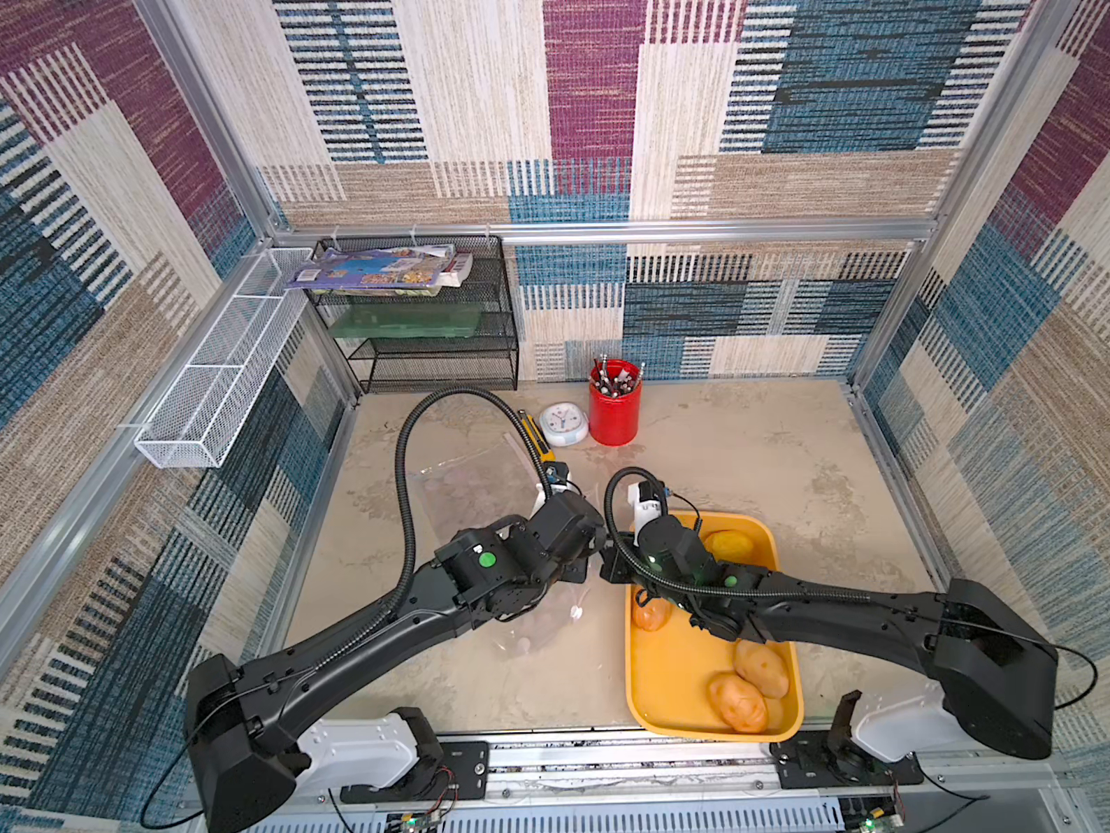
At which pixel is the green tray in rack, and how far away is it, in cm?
(379, 319), 100.1 cm
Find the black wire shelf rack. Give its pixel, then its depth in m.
(456, 335), 0.956 m
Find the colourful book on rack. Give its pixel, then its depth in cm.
(401, 269), 83.3 cm
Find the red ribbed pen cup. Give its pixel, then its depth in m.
(614, 399), 1.011 m
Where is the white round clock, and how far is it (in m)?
(560, 424), 1.116 m
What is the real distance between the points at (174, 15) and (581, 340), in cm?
80.1
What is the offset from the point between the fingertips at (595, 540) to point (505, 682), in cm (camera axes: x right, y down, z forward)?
-14.1, 22.3, 0.7
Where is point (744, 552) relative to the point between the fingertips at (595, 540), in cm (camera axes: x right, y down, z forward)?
25.7, 3.7, 9.1
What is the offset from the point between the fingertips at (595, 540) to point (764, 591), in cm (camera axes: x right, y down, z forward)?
18.2, 1.0, -23.3
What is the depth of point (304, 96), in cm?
78.7
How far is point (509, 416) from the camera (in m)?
0.622
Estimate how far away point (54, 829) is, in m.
0.559
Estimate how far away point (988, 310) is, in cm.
86.9
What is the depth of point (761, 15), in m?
0.720
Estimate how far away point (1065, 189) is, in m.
0.721
